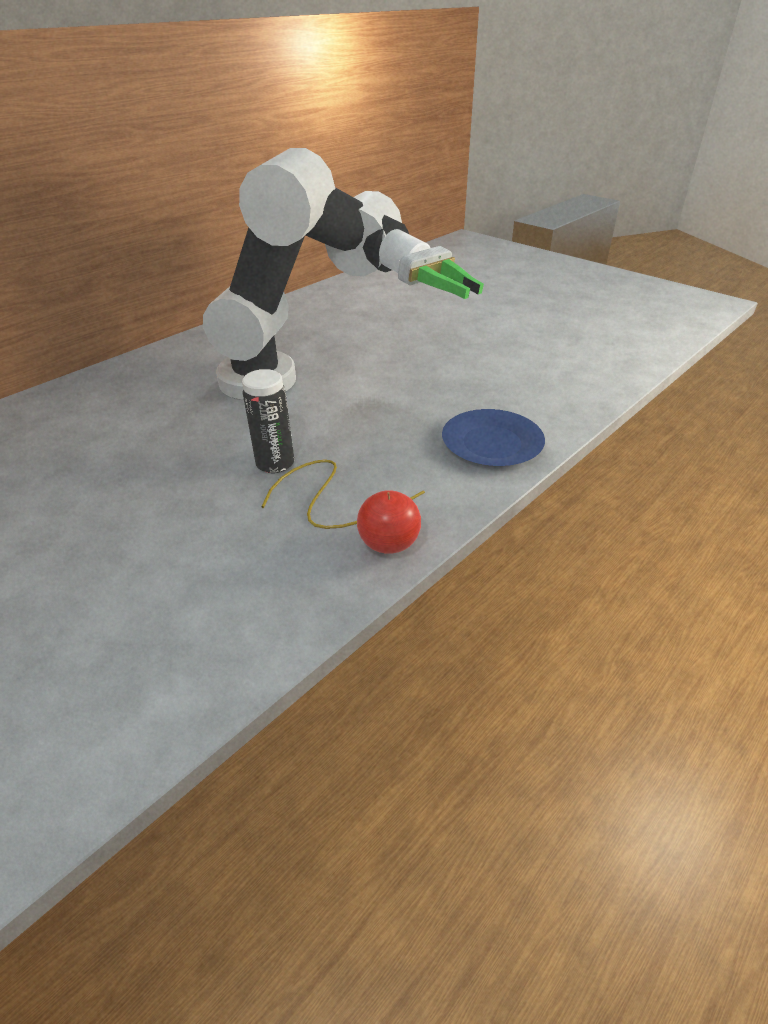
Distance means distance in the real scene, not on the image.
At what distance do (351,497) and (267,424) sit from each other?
0.16 metres

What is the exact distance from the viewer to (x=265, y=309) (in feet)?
3.37

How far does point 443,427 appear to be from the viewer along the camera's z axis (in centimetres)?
100.5

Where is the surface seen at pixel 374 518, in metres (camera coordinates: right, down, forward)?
(-0.012, 0.008, 0.759)

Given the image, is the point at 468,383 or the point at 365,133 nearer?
the point at 468,383

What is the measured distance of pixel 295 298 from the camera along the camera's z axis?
147.1cm

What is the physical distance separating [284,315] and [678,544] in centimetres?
123.1

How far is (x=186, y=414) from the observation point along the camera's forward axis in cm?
107.6

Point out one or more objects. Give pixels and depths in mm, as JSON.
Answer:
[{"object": "jar", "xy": [268, 420], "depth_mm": 874}]

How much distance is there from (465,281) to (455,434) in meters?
0.24

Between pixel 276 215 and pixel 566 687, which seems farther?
pixel 566 687

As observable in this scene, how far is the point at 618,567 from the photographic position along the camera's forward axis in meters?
1.62

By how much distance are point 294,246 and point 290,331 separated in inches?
14.87

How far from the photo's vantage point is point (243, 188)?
87.9 centimetres

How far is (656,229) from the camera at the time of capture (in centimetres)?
378.6

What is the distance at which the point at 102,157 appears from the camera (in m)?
1.07

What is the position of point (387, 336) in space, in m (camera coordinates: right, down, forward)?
(0.007, -0.373, 1.305)

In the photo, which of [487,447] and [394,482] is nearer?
[394,482]
